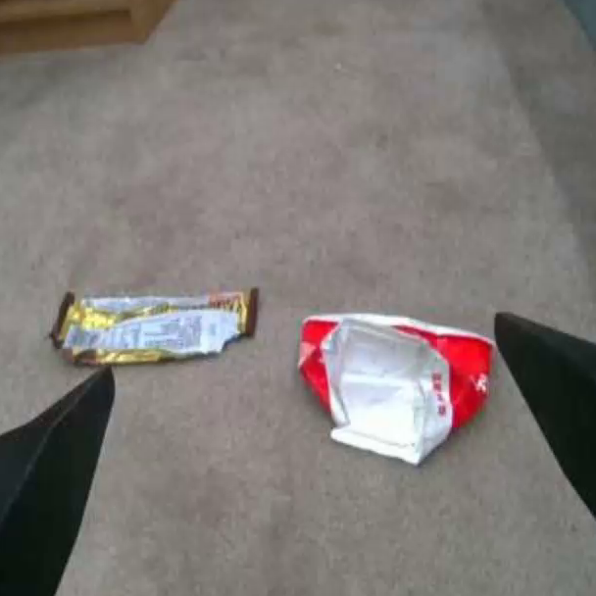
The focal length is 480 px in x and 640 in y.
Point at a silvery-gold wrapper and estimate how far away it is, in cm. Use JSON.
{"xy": [150, 328], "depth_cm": 46.5}
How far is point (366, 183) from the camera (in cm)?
58.1
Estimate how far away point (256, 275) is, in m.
0.505
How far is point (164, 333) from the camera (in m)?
0.460
